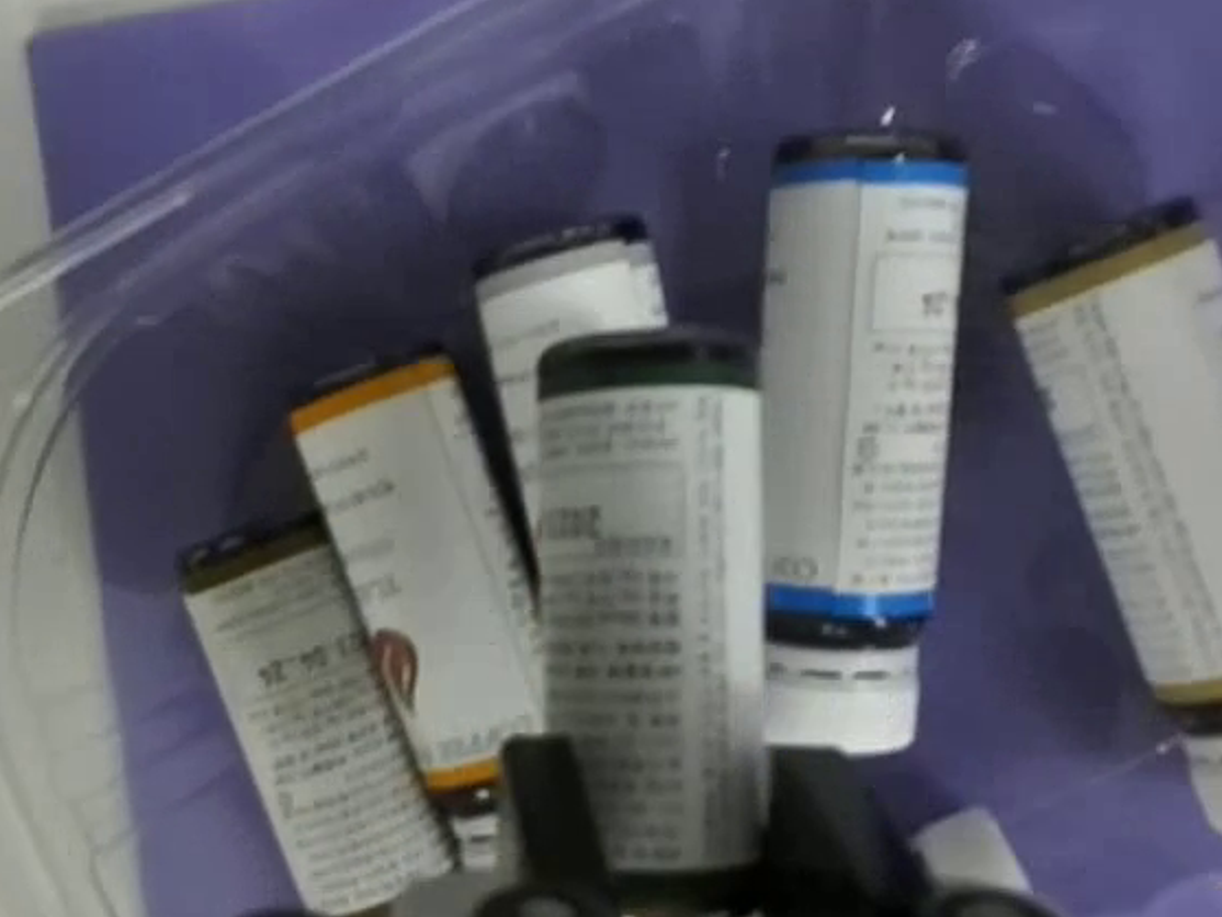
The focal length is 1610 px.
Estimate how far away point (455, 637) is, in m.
0.215
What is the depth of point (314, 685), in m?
0.222
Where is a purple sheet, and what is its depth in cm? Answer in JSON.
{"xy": [165, 73], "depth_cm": 23.8}
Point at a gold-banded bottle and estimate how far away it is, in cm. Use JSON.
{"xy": [1192, 477], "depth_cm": 19.4}
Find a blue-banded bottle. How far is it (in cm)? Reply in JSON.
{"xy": [865, 398], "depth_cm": 20.0}
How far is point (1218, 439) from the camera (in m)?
0.192
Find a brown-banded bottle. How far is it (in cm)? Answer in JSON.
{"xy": [319, 729], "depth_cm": 22.2}
